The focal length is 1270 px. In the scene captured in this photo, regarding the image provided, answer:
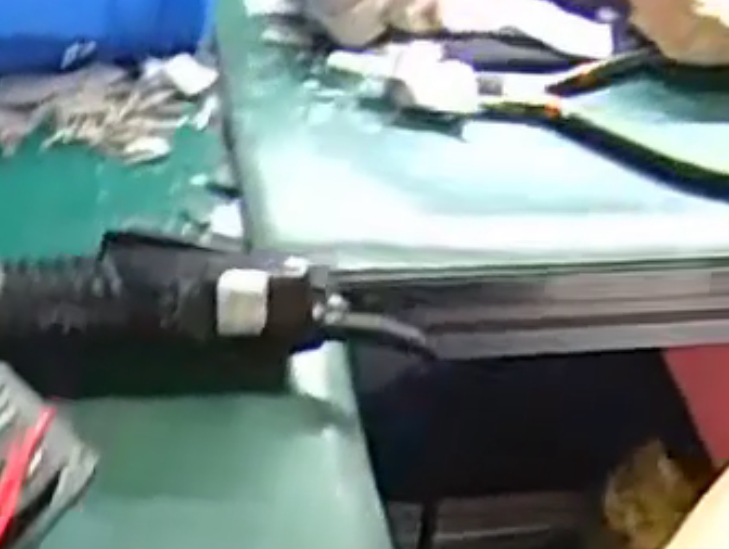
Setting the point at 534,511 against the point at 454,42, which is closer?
the point at 454,42

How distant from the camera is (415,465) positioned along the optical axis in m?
1.203

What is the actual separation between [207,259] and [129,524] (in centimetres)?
10.0

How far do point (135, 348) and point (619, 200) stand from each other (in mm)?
256

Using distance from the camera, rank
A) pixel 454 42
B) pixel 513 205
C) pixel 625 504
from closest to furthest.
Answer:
pixel 513 205, pixel 454 42, pixel 625 504

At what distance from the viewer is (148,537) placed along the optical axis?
1.397 feet

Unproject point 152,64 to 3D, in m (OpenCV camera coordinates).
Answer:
(-0.105, -0.104, 0.623)

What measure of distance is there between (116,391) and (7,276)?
5.8 centimetres

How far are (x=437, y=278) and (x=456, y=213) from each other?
63mm

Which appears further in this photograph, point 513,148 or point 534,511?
point 534,511

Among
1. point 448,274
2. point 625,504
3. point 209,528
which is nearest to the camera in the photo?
point 209,528

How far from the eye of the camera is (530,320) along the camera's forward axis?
0.576 metres

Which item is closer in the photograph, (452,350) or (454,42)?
(452,350)

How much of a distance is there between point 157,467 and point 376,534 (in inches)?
3.11

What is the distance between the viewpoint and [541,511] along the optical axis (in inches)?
48.36

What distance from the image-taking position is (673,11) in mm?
661

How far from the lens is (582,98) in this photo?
64.5 cm

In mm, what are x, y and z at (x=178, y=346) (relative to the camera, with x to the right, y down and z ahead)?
(-67, 26, 463)

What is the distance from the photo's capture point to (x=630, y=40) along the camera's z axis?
0.673m

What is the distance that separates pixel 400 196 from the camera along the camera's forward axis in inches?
23.81

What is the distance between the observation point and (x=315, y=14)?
25.81 inches

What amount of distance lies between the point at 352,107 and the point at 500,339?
0.445 ft

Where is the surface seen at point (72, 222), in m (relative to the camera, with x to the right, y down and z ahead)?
(-0.125, -0.022, 0.539)
